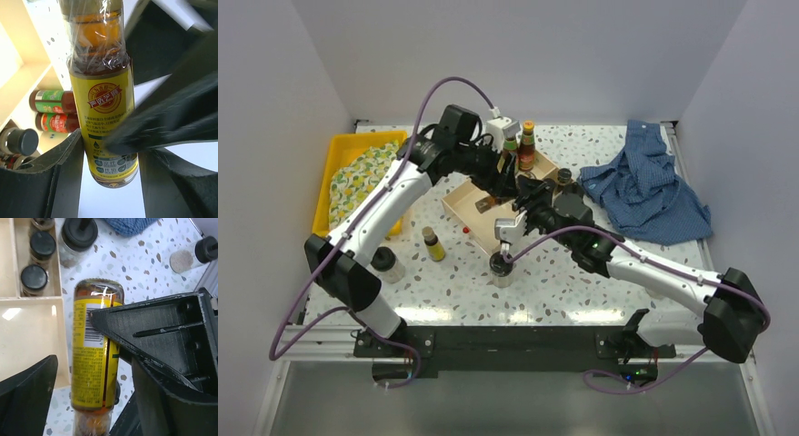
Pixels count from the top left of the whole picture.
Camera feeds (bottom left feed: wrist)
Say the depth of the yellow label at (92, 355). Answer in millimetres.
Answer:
Close to 134 millimetres.
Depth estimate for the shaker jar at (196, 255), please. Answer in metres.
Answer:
Somewhere near 0.458 metres.
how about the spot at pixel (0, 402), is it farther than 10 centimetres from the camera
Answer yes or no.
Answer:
no
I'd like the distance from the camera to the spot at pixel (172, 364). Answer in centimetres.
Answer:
The spot at pixel (172, 364) sits about 13.2 centimetres away.
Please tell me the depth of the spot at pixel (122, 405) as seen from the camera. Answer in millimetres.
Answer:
I'd estimate 459 millimetres.
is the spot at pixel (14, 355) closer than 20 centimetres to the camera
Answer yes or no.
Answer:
no
